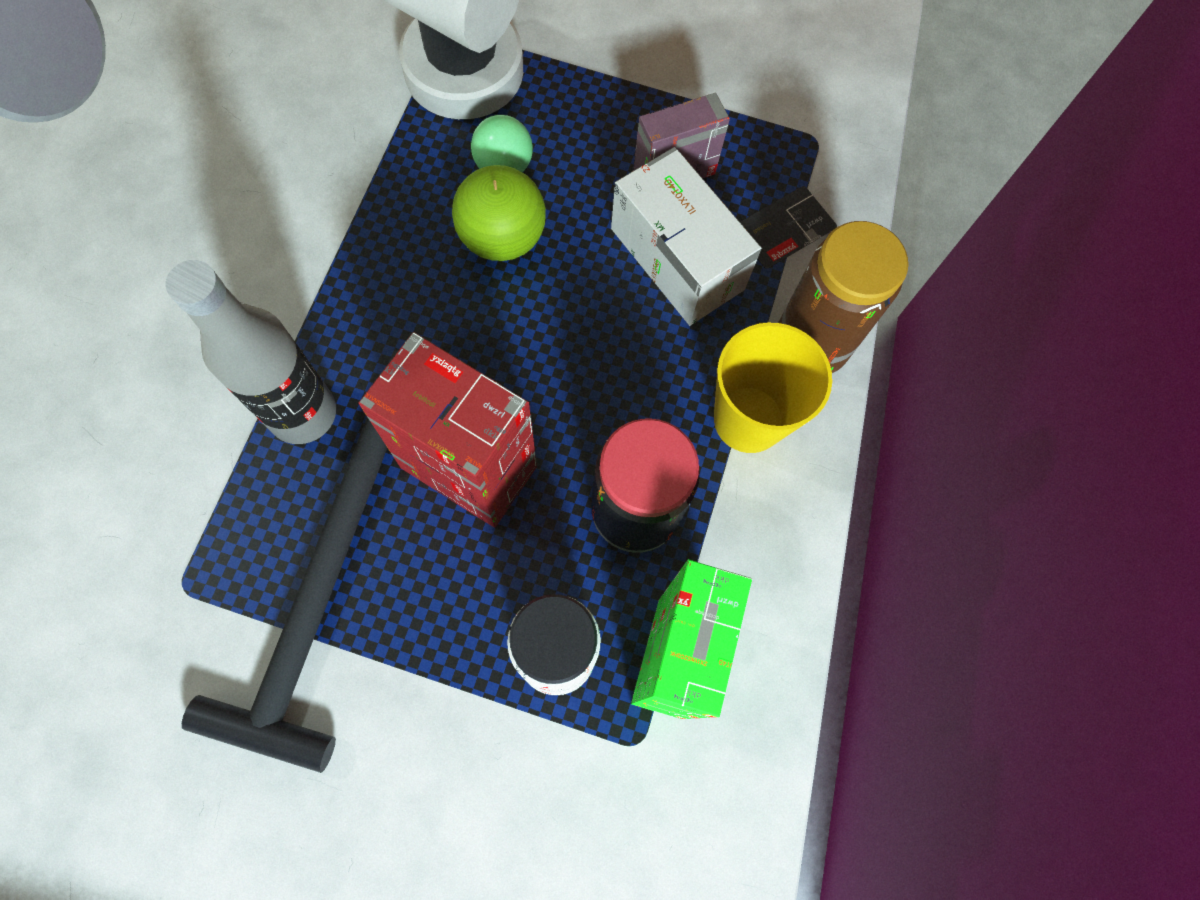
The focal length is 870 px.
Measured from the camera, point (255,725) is 26 inches away.
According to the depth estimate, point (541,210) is 30 inches from the camera.
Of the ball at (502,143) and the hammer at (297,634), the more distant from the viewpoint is the ball.
